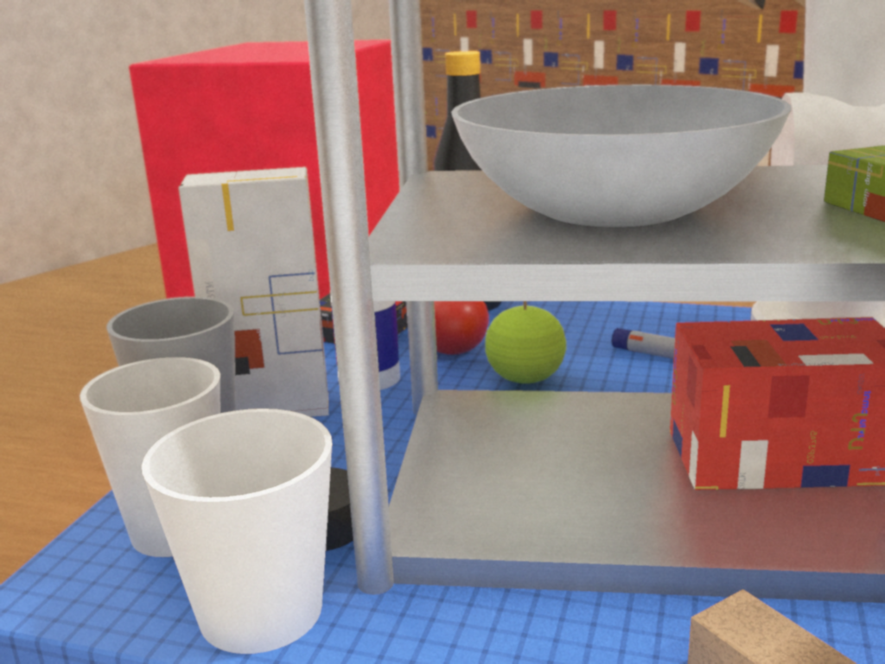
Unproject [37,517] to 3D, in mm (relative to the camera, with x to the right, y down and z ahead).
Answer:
(-864, 396, 1958)

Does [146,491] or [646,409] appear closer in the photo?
[146,491]

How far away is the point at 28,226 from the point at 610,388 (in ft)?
10.94

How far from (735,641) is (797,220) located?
208 millimetres

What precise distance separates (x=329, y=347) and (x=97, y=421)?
12.75 inches

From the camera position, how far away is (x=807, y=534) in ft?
1.58

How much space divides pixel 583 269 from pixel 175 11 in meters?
3.78

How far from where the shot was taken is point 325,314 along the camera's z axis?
792mm

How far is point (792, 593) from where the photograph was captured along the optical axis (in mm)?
460

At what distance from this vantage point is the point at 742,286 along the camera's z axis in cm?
40.4

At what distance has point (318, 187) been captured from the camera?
1.60 metres

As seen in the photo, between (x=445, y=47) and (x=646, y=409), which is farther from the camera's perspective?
(x=445, y=47)

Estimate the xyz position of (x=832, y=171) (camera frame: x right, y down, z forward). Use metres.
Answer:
(0.204, -0.084, 0.480)

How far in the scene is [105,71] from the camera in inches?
141.97

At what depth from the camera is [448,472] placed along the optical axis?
55.7cm

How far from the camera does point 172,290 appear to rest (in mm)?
1772

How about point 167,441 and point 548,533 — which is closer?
point 167,441
